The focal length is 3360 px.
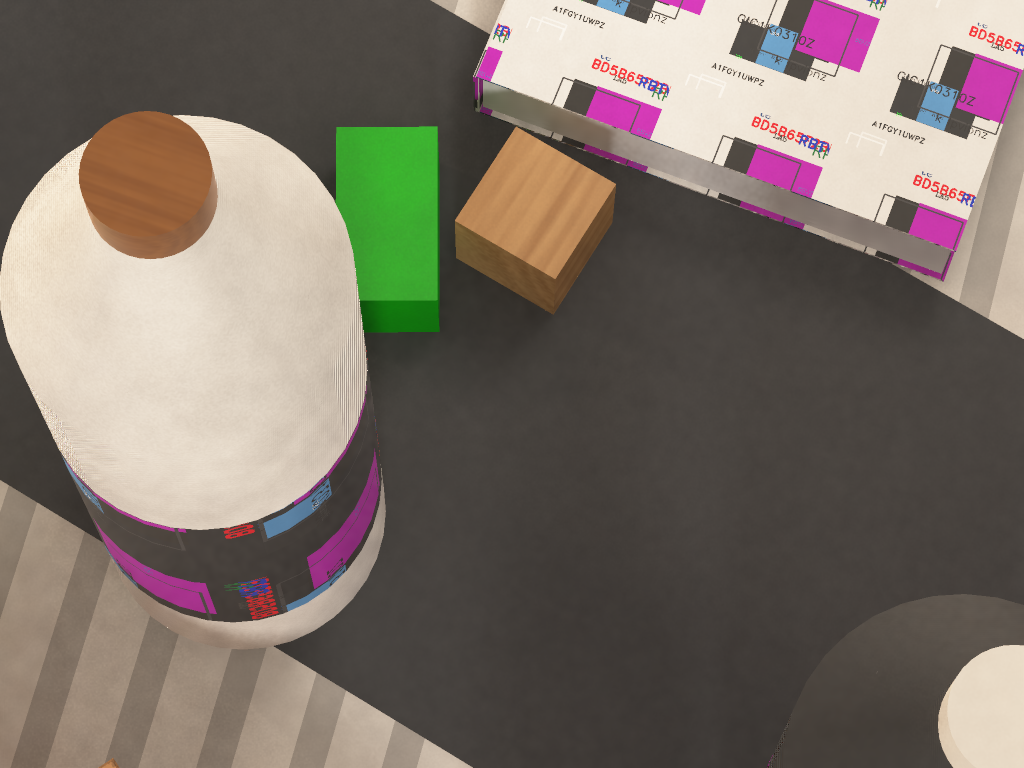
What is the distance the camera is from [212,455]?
0.824 meters

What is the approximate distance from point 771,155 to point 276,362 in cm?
28.9

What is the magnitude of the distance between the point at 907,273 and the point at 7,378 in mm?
289

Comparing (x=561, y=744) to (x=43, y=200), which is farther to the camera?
(x=561, y=744)

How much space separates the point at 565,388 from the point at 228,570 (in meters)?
0.167

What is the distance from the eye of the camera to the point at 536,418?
1.063 metres

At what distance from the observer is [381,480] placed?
1014 mm

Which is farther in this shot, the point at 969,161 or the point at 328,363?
the point at 969,161

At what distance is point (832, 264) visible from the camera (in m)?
1.077

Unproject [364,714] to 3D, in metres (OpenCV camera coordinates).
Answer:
(-0.045, 0.102, 1.036)

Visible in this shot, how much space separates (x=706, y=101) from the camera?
106.0 centimetres

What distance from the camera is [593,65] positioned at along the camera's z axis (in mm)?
1063

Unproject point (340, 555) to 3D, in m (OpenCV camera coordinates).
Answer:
(-0.050, 0.050, 0.985)

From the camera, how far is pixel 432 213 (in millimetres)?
1047

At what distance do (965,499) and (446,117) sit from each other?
208 mm

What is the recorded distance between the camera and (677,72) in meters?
1.063

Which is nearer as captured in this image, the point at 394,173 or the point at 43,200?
the point at 43,200

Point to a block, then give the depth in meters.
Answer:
[534,220], 1.043 meters
